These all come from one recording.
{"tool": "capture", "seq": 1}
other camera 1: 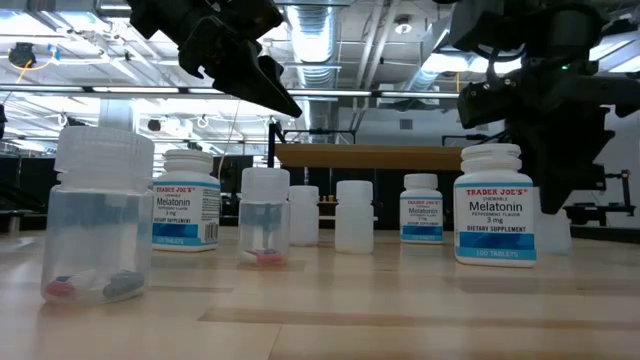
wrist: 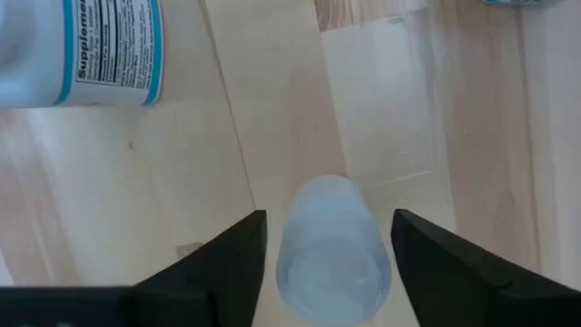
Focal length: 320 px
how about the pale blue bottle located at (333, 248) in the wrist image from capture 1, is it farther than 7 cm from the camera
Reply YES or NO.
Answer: YES
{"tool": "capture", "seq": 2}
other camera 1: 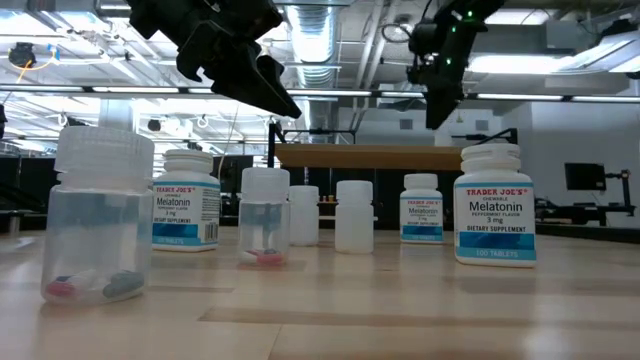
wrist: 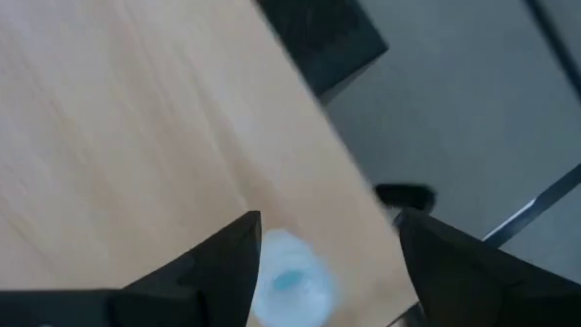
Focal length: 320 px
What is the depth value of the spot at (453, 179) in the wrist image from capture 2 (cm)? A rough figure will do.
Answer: 125 cm
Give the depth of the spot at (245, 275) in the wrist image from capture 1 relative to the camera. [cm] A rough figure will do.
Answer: 8 cm
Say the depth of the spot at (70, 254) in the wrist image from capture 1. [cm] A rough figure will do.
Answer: 16 cm
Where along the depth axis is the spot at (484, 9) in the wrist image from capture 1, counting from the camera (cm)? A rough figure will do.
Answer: 12 cm
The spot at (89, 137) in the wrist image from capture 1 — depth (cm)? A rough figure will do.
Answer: 15 cm
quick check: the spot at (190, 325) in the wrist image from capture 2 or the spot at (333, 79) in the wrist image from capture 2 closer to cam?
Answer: the spot at (190, 325) in the wrist image from capture 2
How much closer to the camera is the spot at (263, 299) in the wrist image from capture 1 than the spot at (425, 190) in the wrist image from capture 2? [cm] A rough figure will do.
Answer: 16 cm
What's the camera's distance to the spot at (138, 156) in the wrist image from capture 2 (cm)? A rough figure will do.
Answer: 16 cm
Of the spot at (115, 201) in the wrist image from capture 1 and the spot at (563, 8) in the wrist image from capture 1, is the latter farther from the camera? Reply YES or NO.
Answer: NO
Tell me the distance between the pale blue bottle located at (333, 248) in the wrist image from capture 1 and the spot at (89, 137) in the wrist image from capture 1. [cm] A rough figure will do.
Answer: 13 cm
